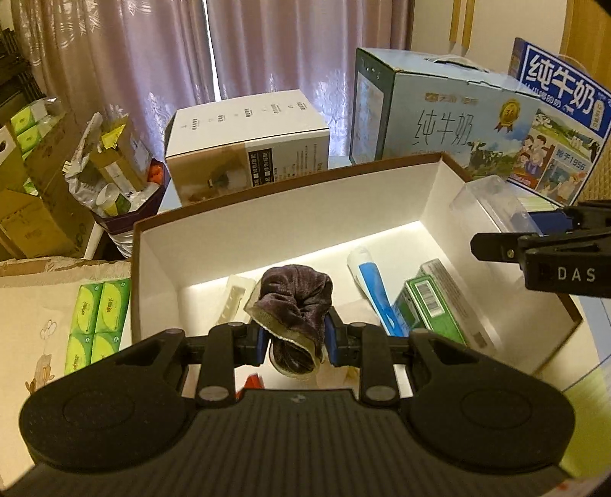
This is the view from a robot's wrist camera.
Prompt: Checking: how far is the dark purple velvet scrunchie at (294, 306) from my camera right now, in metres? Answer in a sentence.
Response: The distance between the lens and the dark purple velvet scrunchie at (294, 306) is 0.126m.

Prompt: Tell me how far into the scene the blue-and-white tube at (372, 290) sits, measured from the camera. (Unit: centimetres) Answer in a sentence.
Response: The distance from the camera to the blue-and-white tube at (372, 290) is 27.8cm.

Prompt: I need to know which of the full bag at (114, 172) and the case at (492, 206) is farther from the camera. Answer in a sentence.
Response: Comparing the case at (492, 206) and the full bag at (114, 172), the more distant object is the full bag.

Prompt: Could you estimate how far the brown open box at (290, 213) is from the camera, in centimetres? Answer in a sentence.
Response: The camera sees the brown open box at (290, 213) at a depth of 28.4cm.

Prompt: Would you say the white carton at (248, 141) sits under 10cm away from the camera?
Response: No

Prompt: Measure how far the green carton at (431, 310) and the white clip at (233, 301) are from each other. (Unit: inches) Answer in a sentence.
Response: A string stretched from the green carton at (431, 310) to the white clip at (233, 301) would measure 7.5in.

